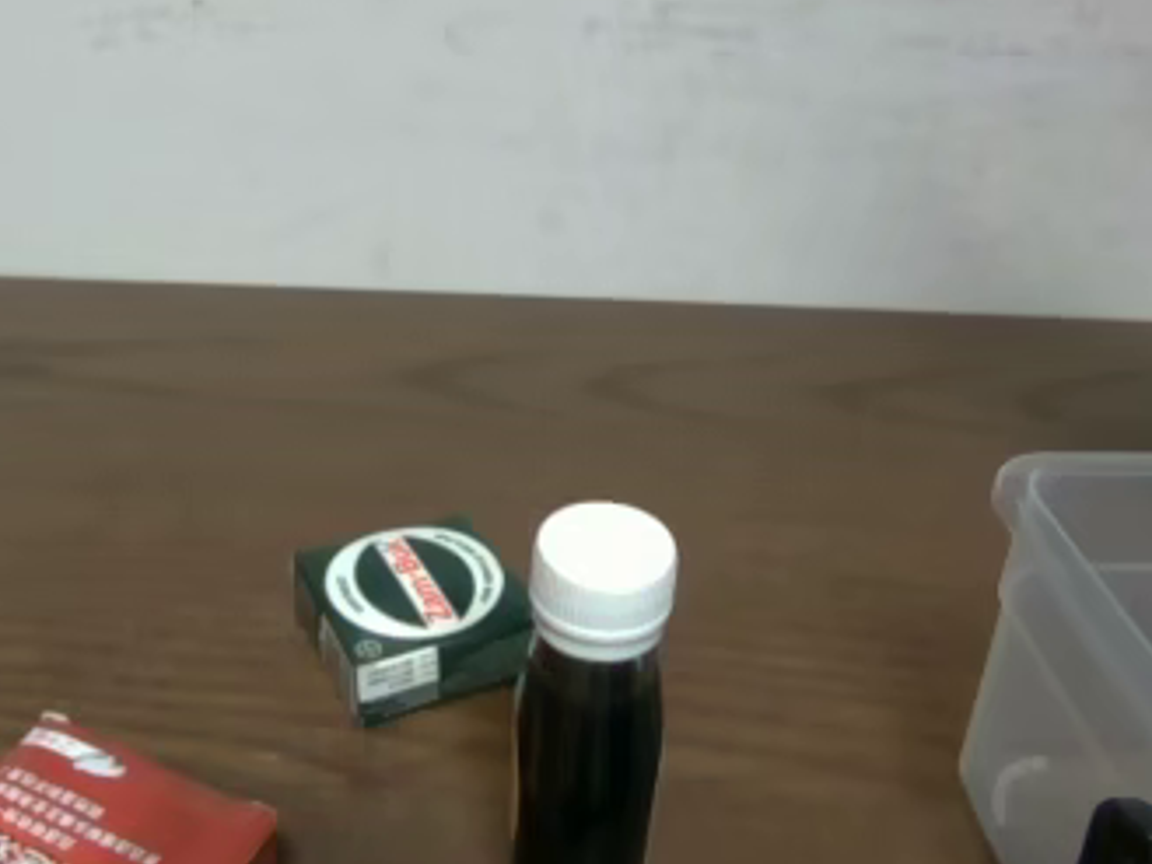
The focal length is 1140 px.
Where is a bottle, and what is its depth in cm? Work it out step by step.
Position in the image: (607, 561)
Endpoints: (517, 729), (660, 740)
Size in the image = sqrt((660 - 517)^2 + (740 - 729)^2) = 143 px
Actual size: about 3.1 cm
Depth = focal length * actual size / size in the image = 1140 * 3.1 / 143 = 24.7 cm
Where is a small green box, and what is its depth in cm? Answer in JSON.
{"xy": [411, 599], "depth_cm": 35.0}
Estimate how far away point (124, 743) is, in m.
0.332
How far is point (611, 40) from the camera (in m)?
0.551
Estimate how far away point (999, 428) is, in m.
0.516
